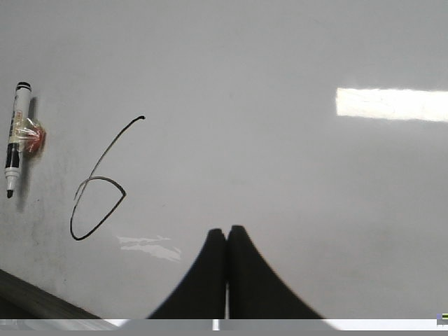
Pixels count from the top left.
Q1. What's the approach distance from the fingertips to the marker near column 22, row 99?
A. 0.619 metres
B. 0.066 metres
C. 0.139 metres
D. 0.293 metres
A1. D.

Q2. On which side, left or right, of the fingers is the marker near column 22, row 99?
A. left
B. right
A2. A.

